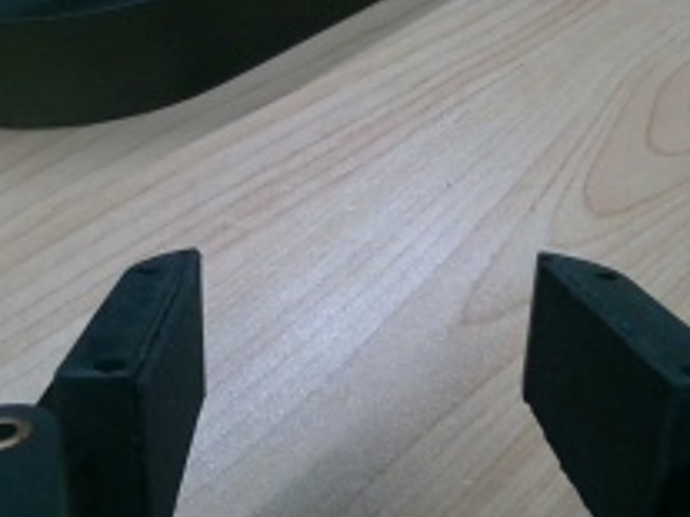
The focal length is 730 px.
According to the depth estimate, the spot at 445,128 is 18.8 cm from the camera.
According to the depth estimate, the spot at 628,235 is 16.9 cm from the camera.
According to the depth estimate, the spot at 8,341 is 14.0 cm from the camera.
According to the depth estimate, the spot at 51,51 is 16.1 cm from the camera.
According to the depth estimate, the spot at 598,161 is 18.4 cm from the camera.
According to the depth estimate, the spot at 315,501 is 12.7 cm from the camera.
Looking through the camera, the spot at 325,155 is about 17.9 cm away.
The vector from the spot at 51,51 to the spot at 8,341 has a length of 6.7 cm.
